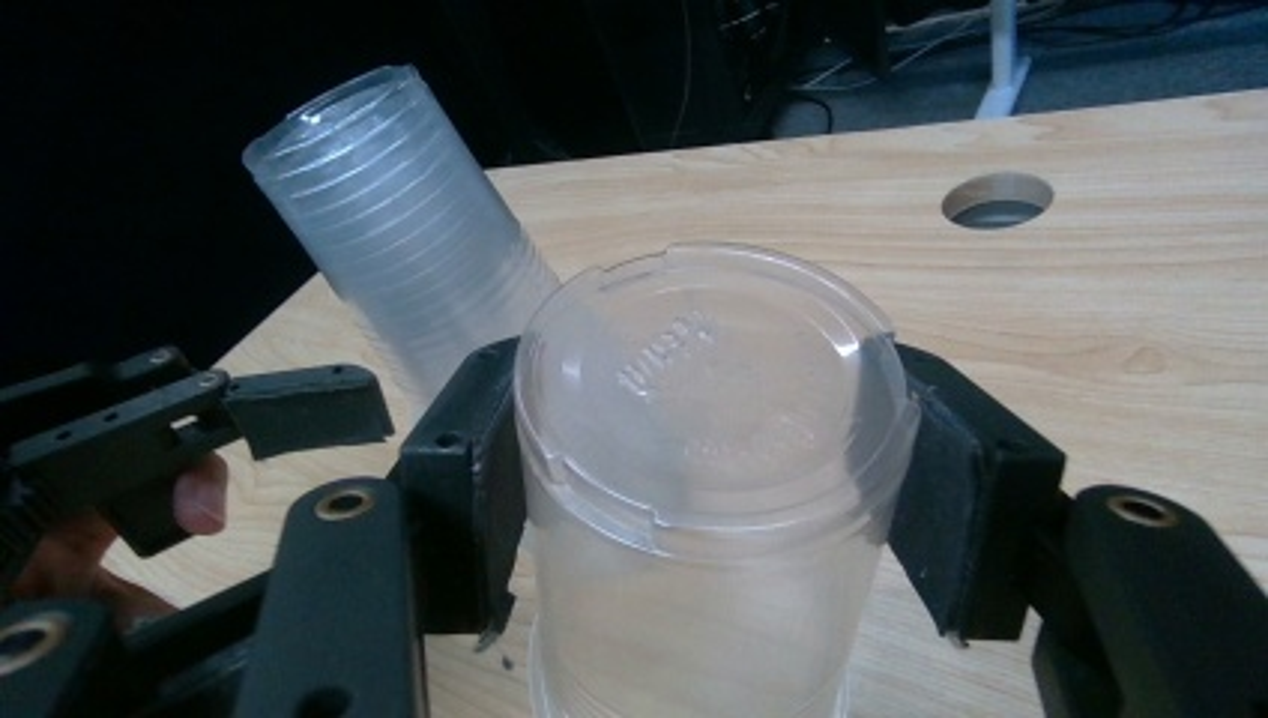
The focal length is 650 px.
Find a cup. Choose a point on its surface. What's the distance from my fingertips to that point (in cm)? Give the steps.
Where the fingertips would meet: pixel (684, 408), depth ≈ 11.2 cm
Cup: pixel (719, 414), depth ≈ 8.5 cm
Ahead = object depth − fingertip depth = 8.5 − 11.2 = -2.7 cm
Right of the fingertips ≈ 0.2 cm
Down from the fingertips ≈ -0.1 cm
Total distance = √(ahead² + right² + down²) = √((-2.7)² + 0.2² + (-0.1)²) = 2.7 cm
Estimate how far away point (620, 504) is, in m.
0.076
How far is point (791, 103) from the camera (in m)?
1.879
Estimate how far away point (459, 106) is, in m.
1.484
